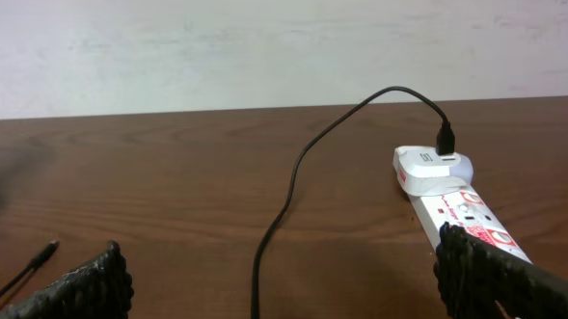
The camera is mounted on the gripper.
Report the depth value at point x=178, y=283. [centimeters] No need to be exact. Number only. 29
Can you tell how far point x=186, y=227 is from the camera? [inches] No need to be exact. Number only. 14
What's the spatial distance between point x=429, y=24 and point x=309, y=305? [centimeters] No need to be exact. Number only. 49
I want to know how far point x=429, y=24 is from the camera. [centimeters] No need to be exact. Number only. 53
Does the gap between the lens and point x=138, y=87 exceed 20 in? Yes
